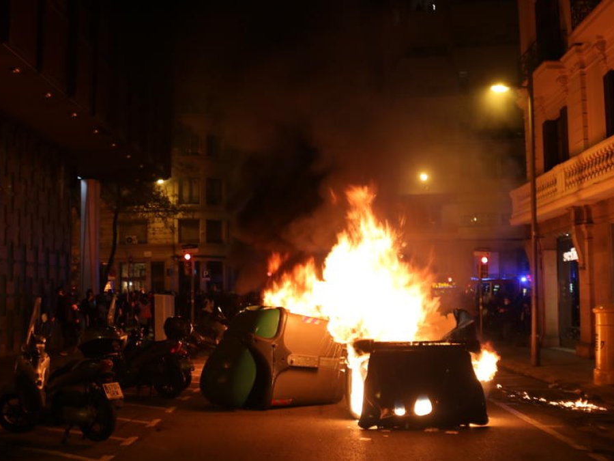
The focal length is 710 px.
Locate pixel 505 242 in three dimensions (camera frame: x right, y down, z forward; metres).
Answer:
(11.40, 0.67, 40.51)

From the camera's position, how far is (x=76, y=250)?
26886 mm

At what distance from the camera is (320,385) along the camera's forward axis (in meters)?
9.83

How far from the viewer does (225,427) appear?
8524 millimetres

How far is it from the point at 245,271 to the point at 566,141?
16260 mm

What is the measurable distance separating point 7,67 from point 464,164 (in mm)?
29068

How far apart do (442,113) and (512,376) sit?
25.3 metres

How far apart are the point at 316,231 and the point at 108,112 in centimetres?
729

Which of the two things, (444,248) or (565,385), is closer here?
(565,385)

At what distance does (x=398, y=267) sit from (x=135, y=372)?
502 centimetres

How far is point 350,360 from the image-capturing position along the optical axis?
9.24 meters

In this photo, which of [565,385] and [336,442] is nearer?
[336,442]

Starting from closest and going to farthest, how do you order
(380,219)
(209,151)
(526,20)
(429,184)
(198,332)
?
(198,332), (380,219), (526,20), (429,184), (209,151)

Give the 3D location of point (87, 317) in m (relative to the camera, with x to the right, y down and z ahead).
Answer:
(-6.63, 2.64, 21.65)

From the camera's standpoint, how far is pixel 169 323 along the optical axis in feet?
37.9

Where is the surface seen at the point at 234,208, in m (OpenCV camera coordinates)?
(-3.16, -0.95, 31.05)

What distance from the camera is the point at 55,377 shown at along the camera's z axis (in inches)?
335

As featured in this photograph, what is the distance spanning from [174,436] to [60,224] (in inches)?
607

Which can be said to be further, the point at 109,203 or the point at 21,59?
the point at 109,203

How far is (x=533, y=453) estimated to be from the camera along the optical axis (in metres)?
6.98

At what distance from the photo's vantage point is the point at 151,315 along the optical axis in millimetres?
22803

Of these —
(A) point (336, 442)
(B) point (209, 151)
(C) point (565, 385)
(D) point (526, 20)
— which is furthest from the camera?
(B) point (209, 151)

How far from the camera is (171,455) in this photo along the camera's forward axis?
23.3ft
